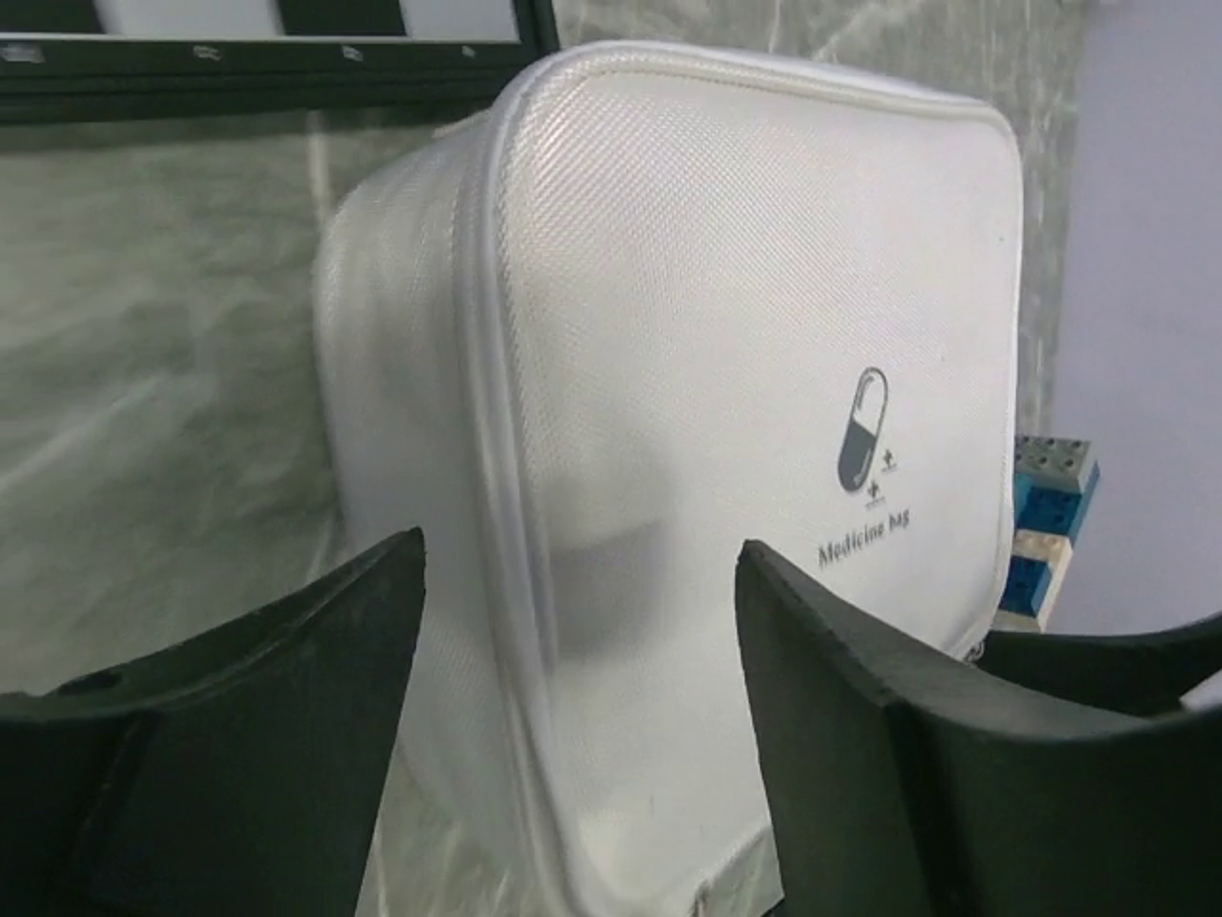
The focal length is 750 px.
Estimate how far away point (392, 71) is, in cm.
19.8
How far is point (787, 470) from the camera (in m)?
0.208
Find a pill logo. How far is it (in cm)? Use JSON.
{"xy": [867, 411], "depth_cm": 23.2}
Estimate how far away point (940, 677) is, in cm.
8.0
